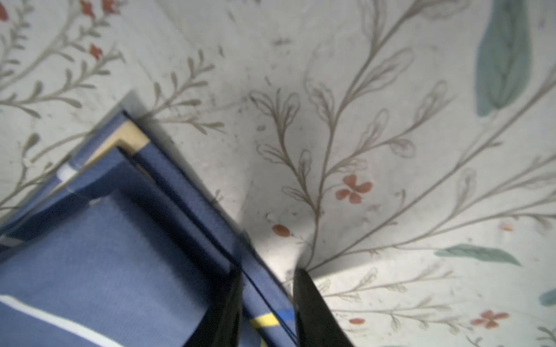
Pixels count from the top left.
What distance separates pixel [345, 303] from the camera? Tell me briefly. I'd say 10.1 cm.
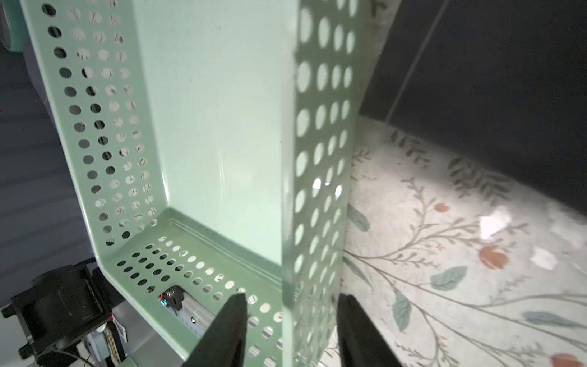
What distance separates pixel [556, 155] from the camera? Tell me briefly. I'd say 9.5 cm.
